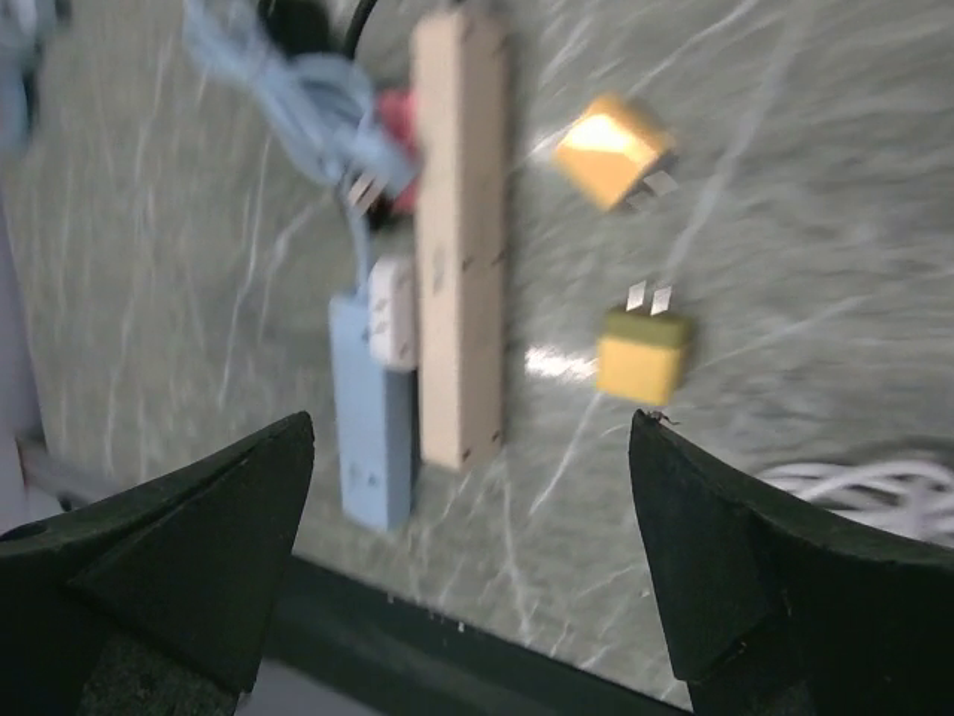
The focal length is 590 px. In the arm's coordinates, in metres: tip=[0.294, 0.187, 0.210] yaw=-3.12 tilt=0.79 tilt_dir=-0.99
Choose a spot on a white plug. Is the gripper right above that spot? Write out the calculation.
White plug: pixel (392, 312)
Going straight down, the gripper lands at: (643, 324)
Gap right in the picture ≈ -0.127 m
Gap up in the picture ≈ 0.003 m
Picture right, in the arm's axes = (cos(yaw), sin(yaw)) = (cos(-3.12), sin(-3.12)) = (-1.000, -0.022)
Picture up, in the arm's axes = (-sin(yaw), cos(yaw)) = (0.022, -1.000)
Move = gap right × picture right + gap up × picture up = -0.127 × (-1.000, -0.022) + 0.003 × (0.022, -1.000) = (0.127, 0.000) m
Goal = tip + move = (0.294, 0.187) + (0.127, 0.000) = (0.421, 0.187) m
Length of the move = √(0.127² + 0.000²) = 0.127 m
Lined up (within 0.02 m)? 0.127 ≥ 0.02, so no
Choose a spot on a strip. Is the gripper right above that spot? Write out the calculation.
Strip: pixel (459, 239)
Going straight down, the gripper lands at: (643, 324)
Gap right in the picture ≈ -0.094 m
Gap up in the picture ≈ 0.042 m
Picture right, in the arm's axes = (cos(yaw), sin(yaw)) = (cos(-3.12), sin(-3.12)) = (-1.000, -0.022)
Picture up, in the arm's axes = (-sin(yaw), cos(yaw)) = (0.022, -1.000)
Move = gap right × picture right + gap up × picture up = -0.094 × (-1.000, -0.022) + 0.042 × (0.022, -1.000) = (0.095, -0.040) m
Goal = tip + move = (0.294, 0.187) + (0.095, -0.040) = (0.389, 0.147) m
Length of the move = √(0.095² + (-0.040)²) = 0.103 m
Lined up (within 0.02 m)? 0.103 ≥ 0.02, so no
